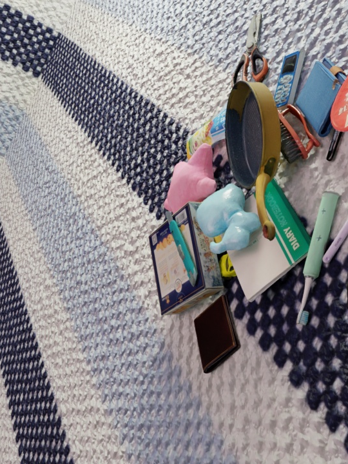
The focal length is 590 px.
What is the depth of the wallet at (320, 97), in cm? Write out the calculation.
Endpoints: (328, 59), (311, 126)
Real size ~ 12.2 cm
Size in the image = sqrt((328 - 311)**2 + (126 - 59)**2) = 69 px
Distance from the camera = focal length * real size / size in the image = 590 * 12.2 / 69 = 104.3 cm
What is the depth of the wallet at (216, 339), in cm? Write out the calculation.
Endpoints: (225, 295), (205, 373)
Real size ~ 15.1 cm
Size in the image = sqrt((225 - 205)**2 + (373 - 295)**2) = 81 px
Distance from the camera = focal length * real size / size in the image = 590 * 15.1 / 81 = 110.0 cm
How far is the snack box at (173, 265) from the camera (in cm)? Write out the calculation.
Endpoints: (172, 214), (194, 305)
Real size ~ 18.8 cm
Size in the image = sqrt((194 - 172)**2 + (305 - 214)**2) = 94 px
Distance from the camera = focal length * real size / size in the image = 590 * 18.8 / 94 = 118.0 cm
